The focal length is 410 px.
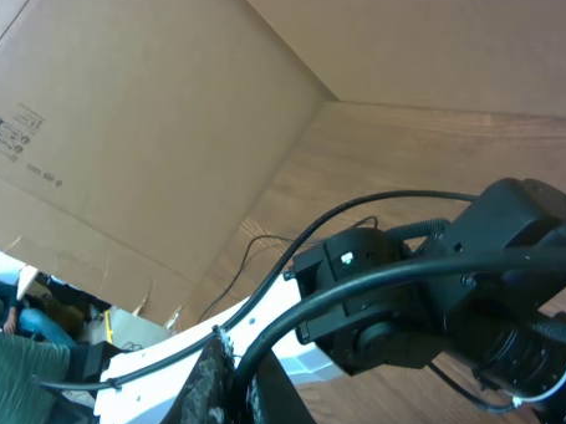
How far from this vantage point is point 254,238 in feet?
3.283

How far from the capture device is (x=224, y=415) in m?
0.069

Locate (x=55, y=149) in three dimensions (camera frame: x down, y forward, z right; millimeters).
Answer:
(-134, 827, -490)

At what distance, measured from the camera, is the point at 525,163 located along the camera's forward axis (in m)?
0.613

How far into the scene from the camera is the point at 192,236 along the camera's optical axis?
40.71 inches

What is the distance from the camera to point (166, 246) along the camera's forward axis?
1008 millimetres

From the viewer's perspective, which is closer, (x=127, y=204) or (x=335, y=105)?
(x=127, y=204)

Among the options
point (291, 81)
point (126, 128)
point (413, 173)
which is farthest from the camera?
point (291, 81)

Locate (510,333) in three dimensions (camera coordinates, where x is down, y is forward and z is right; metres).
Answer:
(0.073, 0.253, 0.136)

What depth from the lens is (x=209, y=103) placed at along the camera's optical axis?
3.156 feet

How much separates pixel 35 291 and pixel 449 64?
11.117ft

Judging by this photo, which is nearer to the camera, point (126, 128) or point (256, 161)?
point (126, 128)

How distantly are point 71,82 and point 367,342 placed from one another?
2.733 ft

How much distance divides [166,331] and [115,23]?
76.2cm

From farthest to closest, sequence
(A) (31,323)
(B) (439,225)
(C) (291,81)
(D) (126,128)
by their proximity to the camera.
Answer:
(A) (31,323)
(C) (291,81)
(D) (126,128)
(B) (439,225)

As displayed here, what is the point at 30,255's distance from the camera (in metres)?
0.858

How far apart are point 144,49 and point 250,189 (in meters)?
0.427

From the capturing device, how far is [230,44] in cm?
94.5

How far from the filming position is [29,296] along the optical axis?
118.17 inches

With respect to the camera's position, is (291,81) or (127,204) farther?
(291,81)

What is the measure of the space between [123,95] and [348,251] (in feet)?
2.537

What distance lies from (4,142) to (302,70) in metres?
0.717

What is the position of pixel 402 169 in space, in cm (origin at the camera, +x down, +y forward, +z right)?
(-7.9, 77.5, 22.0)
